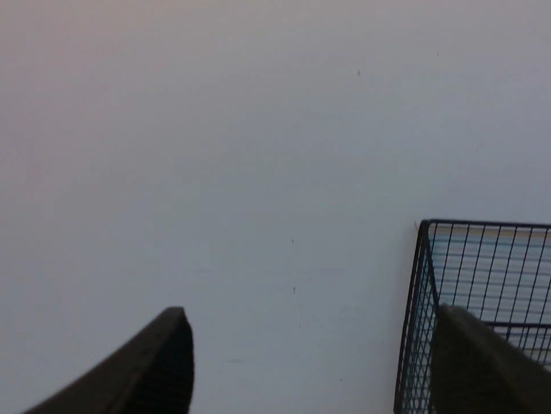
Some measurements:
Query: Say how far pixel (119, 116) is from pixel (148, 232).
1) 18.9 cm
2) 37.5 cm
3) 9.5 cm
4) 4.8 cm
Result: 3)
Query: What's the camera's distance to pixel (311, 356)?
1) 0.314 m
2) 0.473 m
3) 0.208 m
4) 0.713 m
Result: 2)
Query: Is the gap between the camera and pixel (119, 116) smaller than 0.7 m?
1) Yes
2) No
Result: 1)
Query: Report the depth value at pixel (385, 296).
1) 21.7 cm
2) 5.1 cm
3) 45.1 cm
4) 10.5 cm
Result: 3)
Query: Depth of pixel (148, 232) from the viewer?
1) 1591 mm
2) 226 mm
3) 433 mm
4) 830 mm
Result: 3)
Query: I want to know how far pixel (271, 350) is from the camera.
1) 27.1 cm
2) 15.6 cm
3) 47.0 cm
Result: 3)
